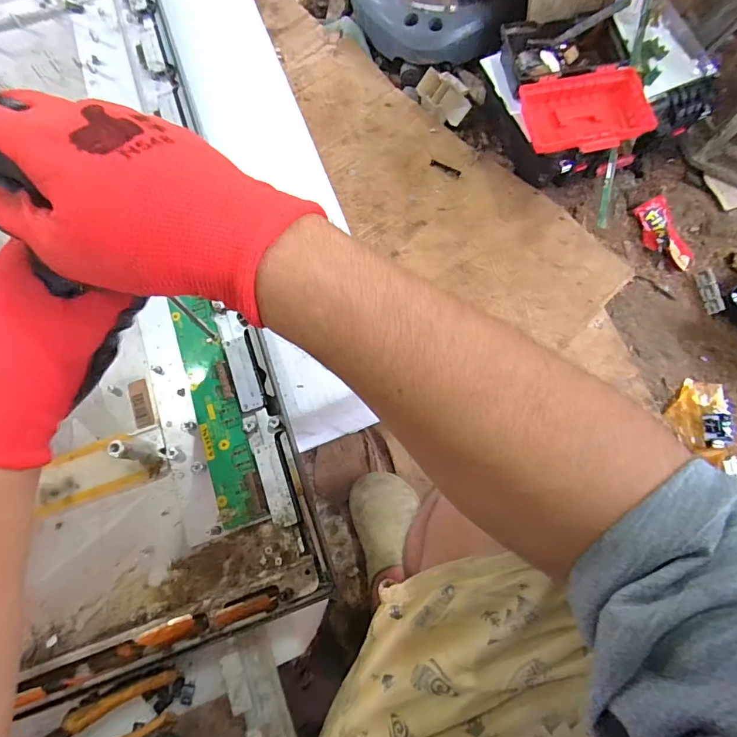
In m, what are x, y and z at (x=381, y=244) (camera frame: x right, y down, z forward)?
(0.024, -0.243, 0.832)

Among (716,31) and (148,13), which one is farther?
(716,31)

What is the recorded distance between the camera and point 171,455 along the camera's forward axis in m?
0.416

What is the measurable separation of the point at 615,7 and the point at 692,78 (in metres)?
0.184

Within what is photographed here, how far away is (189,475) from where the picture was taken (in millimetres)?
413

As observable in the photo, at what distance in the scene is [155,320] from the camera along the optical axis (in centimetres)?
45.7

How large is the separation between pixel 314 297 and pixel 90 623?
402 millimetres

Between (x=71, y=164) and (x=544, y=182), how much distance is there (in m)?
0.883

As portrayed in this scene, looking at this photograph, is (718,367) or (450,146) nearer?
(718,367)

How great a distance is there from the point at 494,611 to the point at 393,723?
127 mm

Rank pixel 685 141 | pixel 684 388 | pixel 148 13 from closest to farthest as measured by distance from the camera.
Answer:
pixel 148 13, pixel 684 388, pixel 685 141

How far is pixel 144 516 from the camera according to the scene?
0.409m

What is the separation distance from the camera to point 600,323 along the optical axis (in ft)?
2.500

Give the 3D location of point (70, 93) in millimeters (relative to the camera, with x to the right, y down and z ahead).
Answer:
(-381, -352, 542)

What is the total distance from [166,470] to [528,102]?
31.55 inches

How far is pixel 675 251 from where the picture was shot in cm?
81.5

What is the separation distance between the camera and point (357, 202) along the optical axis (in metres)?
0.872

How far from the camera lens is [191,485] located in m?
0.409

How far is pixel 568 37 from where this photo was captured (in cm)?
76.0

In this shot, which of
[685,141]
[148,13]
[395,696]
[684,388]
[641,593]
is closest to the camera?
[641,593]

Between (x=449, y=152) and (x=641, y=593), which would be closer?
(x=641, y=593)

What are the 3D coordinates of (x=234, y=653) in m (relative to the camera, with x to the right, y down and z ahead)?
(-0.123, 0.262, 0.394)

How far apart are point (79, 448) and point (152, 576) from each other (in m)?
0.144
